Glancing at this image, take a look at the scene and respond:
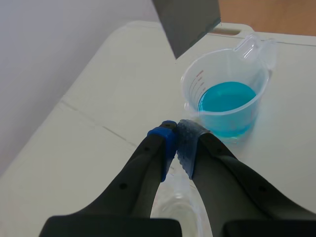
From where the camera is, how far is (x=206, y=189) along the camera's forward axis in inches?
3.82

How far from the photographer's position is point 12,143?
1.776 ft

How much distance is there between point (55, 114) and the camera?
450mm

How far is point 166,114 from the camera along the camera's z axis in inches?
12.80

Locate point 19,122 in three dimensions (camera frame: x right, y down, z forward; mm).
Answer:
(-394, 1, 539)

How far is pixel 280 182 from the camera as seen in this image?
0.218 m

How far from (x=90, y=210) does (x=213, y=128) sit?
208 millimetres

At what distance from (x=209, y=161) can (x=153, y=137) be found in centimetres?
3.2

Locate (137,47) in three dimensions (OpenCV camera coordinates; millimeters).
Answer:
(-50, -170, 441)

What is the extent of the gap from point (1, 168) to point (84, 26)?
0.478 m

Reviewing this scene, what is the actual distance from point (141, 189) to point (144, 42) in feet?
1.382

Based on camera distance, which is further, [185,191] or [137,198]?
[185,191]

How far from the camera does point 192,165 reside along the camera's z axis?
4.37 inches

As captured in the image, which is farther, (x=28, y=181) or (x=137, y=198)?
(x=28, y=181)

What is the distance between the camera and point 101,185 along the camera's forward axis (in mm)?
312

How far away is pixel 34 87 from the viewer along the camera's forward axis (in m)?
0.542

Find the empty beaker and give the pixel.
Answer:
[174,200]

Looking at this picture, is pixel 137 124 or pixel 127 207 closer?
pixel 127 207
